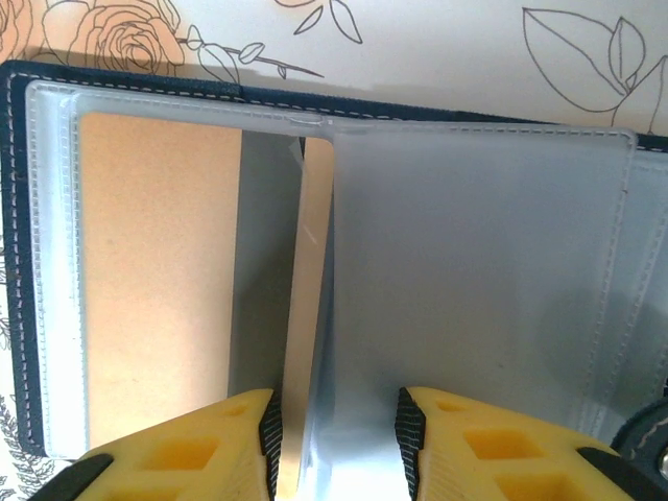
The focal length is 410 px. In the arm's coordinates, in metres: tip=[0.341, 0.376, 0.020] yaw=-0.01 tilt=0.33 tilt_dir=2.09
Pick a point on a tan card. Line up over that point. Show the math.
Tan card: at (157, 271)
Spot straight below the gripper: (342, 405)
Offset right in the image ≈ -0.040 m
Offset up in the image ≈ 0.032 m
Image right, in the arm's axes = (cos(yaw), sin(yaw)) = (cos(-0.01), sin(-0.01)) = (1.000, -0.010)
Image up, in the arm's axes = (-sin(yaw), cos(yaw)) = (0.010, 1.000)
Move = offset right × image right + offset up × image up = -0.040 × (1.000, -0.010) + 0.032 × (0.010, 1.000) = (-0.040, 0.032) m
Target = tip + move = (0.341, 0.376) + (-0.040, 0.032) = (0.301, 0.408) m
Distance to move = √((-0.040)² + 0.032²) = 0.051 m
Lined up already (within 0.02 m)? 0.051 ≥ 0.02, so no
